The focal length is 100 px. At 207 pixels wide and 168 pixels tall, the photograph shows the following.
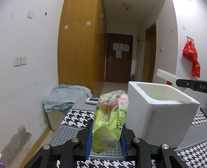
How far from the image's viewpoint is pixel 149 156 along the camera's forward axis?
4.7cm

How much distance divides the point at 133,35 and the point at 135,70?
1.503m

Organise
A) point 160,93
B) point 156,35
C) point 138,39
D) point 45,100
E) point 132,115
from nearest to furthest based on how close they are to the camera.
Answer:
1. point 132,115
2. point 160,93
3. point 45,100
4. point 156,35
5. point 138,39

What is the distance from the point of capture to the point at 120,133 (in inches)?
3.44

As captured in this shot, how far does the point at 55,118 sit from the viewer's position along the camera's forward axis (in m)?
1.061

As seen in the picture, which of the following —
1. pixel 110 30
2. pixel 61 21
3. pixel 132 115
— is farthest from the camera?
pixel 110 30

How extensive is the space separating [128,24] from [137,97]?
13.672 ft

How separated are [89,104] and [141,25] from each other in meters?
3.541

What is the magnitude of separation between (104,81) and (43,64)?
292.2cm

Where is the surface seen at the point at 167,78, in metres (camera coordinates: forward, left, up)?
(0.194, -0.153, 0.018)

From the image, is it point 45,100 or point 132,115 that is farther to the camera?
point 45,100

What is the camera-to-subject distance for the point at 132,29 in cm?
341.8

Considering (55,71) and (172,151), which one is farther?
(55,71)

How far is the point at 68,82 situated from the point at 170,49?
1831mm

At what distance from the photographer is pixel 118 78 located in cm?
399.9

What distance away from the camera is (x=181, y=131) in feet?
0.568

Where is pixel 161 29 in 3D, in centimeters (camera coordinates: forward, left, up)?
(151.6, -118.6, 118.0)

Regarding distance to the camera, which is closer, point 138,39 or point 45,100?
point 45,100

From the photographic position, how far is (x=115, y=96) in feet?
0.405

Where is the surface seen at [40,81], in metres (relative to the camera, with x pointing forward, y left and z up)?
(1.016, 0.785, 0.059)

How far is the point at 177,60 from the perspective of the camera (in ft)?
3.724

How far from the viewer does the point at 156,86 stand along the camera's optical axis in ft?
1.012

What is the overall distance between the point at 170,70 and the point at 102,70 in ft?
6.360
